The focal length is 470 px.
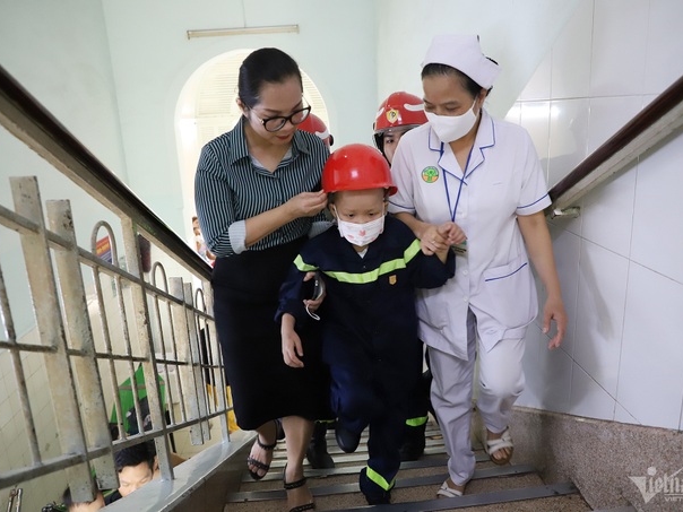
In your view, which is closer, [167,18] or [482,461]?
[482,461]

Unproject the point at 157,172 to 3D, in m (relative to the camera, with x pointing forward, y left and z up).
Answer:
(6.72, 2.59, 1.18)

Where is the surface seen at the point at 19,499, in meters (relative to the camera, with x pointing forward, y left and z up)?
(3.14, 2.10, -1.59)

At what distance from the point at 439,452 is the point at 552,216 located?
1.36m

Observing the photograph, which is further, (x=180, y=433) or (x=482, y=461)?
(x=180, y=433)

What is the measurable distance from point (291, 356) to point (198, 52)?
6037 mm

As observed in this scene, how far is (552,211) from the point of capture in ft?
5.64

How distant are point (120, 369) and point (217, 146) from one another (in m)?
4.72

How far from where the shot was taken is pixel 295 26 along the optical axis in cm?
642

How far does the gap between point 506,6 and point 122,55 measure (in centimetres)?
591

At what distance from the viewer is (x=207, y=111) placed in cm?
833

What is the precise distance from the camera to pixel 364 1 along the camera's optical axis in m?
6.41

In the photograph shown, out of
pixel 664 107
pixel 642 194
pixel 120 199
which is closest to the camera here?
pixel 664 107

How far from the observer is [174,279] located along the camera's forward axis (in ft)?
7.00

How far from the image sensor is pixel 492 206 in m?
1.57

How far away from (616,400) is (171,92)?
6.61 m

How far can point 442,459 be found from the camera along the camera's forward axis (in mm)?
2239

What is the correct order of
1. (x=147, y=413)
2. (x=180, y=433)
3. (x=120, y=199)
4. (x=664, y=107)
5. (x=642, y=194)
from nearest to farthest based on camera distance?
(x=664, y=107) → (x=642, y=194) → (x=120, y=199) → (x=147, y=413) → (x=180, y=433)

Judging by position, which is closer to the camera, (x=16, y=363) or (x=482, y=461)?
(x=16, y=363)

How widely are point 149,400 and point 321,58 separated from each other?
19.2ft

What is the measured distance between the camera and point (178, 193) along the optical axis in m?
6.79

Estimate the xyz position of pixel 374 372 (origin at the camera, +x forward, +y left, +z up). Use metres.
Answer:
(1.68, -0.12, -0.42)

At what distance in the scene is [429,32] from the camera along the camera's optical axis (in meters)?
3.32
